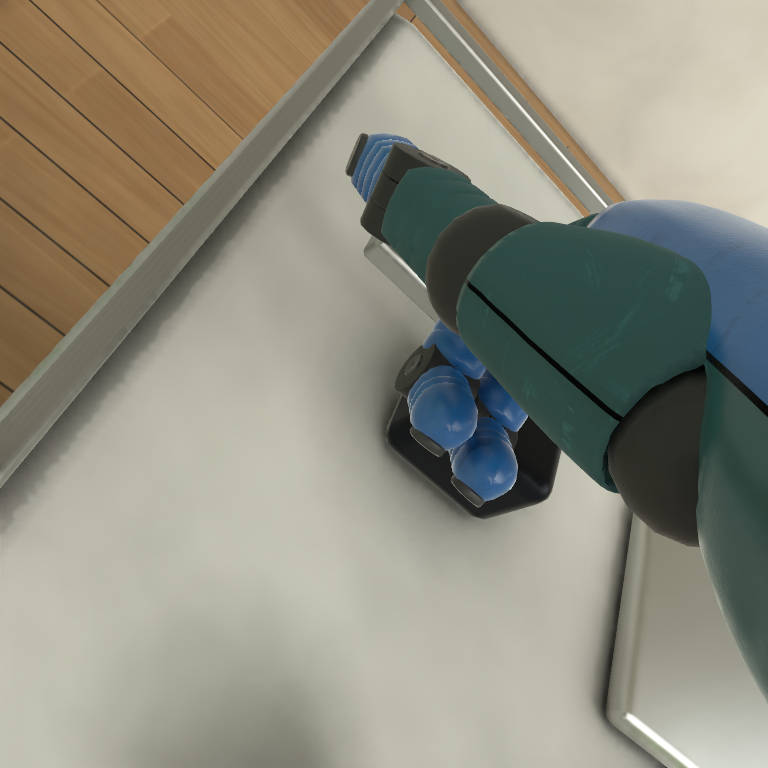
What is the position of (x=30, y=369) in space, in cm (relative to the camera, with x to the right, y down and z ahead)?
(-55.2, -2.3, 114.5)

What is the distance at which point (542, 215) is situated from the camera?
1.622 feet

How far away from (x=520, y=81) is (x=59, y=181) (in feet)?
5.84

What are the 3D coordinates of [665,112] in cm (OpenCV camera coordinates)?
(95.5, -92.1, 248.9)

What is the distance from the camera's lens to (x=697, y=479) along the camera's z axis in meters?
0.08

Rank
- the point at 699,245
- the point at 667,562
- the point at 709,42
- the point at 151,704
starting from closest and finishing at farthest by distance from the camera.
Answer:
the point at 699,245 < the point at 151,704 < the point at 667,562 < the point at 709,42

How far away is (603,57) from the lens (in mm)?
2430

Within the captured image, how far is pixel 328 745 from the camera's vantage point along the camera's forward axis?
264 millimetres

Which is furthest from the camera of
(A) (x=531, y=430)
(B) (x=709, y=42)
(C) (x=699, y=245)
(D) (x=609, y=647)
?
(B) (x=709, y=42)

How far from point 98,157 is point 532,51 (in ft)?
5.54

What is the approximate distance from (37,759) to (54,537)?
6.2 centimetres

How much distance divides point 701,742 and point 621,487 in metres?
0.37

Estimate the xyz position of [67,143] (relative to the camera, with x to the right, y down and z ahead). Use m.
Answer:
(-0.572, -0.434, 1.326)

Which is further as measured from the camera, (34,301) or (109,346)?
(34,301)

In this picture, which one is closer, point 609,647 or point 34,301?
point 609,647

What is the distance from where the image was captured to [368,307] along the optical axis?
356mm

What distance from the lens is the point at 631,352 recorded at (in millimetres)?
85

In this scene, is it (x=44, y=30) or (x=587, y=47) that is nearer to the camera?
(x=44, y=30)

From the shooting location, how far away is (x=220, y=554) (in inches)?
10.37

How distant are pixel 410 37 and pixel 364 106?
0.295 feet

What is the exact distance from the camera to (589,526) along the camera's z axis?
1.339ft

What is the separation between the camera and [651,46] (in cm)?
235.7
